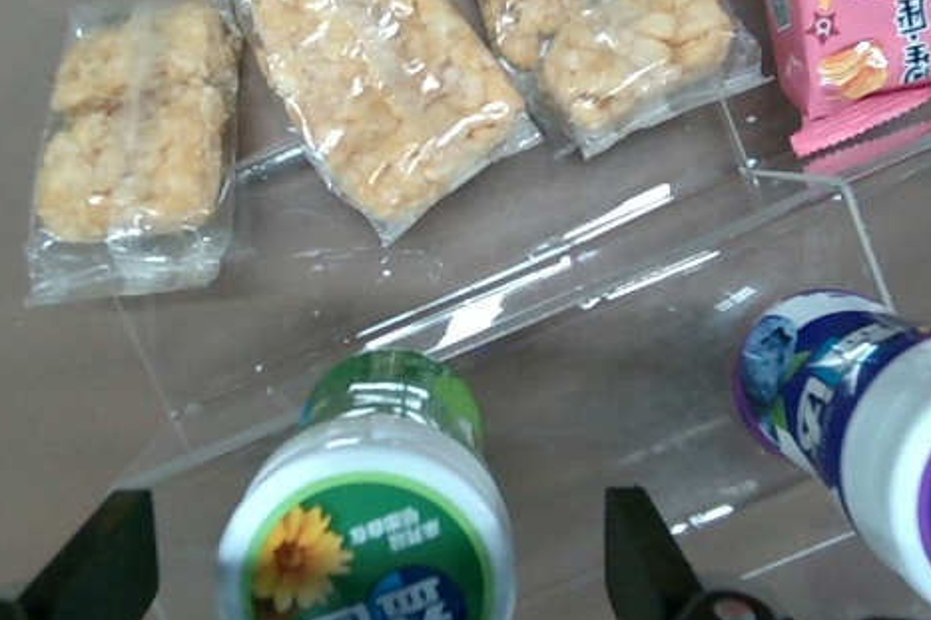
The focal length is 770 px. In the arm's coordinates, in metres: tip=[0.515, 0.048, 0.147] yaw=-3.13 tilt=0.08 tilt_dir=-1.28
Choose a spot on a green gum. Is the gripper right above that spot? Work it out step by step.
Green gum: pixel (375, 565)
Where the gripper would land: (387, 496)
Offset right in the image ≈ 0.000 m
Offset up in the image ≈ -0.004 m
Image right, in the arm's axes = (cos(yaw), sin(yaw)) = (cos(-3.13), sin(-3.13)) = (-1.000, -0.012)
Image up, in the arm's axes = (-sin(yaw), cos(yaw)) = (0.012, -1.000)
Move = offset right × image right + offset up × image up = 0.000 × (-1.000, -0.012) + (-0.004) × (0.012, -1.000) = (0.000, 0.004) m
Goal = tip + move = (0.515, 0.048) + (0.000, 0.004) = (0.515, 0.052) m
Length of the move = √(0.000² + 0.004²) = 0.004 m
Lined up (within 0.02 m)? 0.004 < 0.02, so yes
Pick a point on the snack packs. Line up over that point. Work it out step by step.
Snack packs: pixel (369, 62)
Where the gripper would land: (387, 496)
Offset right in the image ≈ -0.014 m
Offset up in the image ≈ 0.107 m
Image right, in the arm's axes = (cos(yaw), sin(yaw)) = (cos(-3.13), sin(-3.13)) = (-1.000, -0.012)
Image up, in the arm's axes = (-sin(yaw), cos(yaw)) = (0.012, -1.000)
Move = offset right × image right + offset up × image up = -0.014 × (-1.000, -0.012) + 0.107 × (0.012, -1.000) = (0.015, -0.107) m
Goal = tip + move = (0.515, 0.048) + (0.015, -0.107) = (0.530, -0.059) m
Length of the move = √(0.015² + (-0.107)²) = 0.108 m
Lined up before moving (within 0.02 m)? 0.108 ≥ 0.02, so no
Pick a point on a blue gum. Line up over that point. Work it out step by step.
Blue gum: pixel (928, 461)
Where the gripper would land: (387, 496)
Offset right in the image ≈ 0.099 m
Offset up in the image ≈ 0.012 m
Image right, in the arm's axes = (cos(yaw), sin(yaw)) = (cos(-3.13), sin(-3.13)) = (-1.000, -0.012)
Image up, in the arm's axes = (-sin(yaw), cos(yaw)) = (0.012, -1.000)
Move = offset right × image right + offset up × image up = 0.099 × (-1.000, -0.012) + 0.012 × (0.012, -1.000) = (-0.099, -0.013) m
Goal = tip + move = (0.515, 0.048) + (-0.099, -0.013) = (0.416, 0.035) m
Length of the move = √((-0.099)² + (-0.013)²) = 0.100 m
Lined up before moving (within 0.02 m)? 0.100 ≥ 0.02, so no
